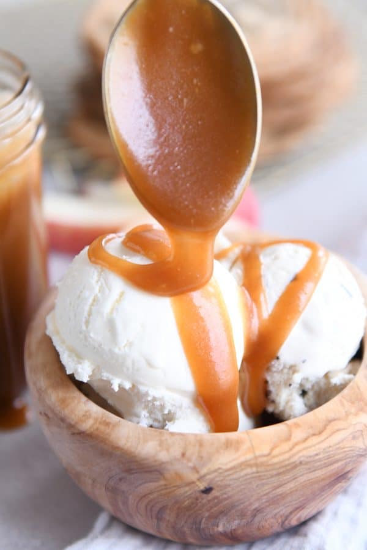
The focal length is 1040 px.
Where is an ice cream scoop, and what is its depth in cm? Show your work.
Pixel: (133, 343)
Edge pixels: (63, 278), (247, 425)
Apparent span = √((247 - 63)² + (425 - 278)²) = 236 px
True span ≈ 6.4 cm
Distance = focal length · true span / apparent span = 1040 · 6.4 / 236 = 28.2 cm
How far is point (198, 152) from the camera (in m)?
0.280
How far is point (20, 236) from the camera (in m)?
0.350
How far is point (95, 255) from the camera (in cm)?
29.0
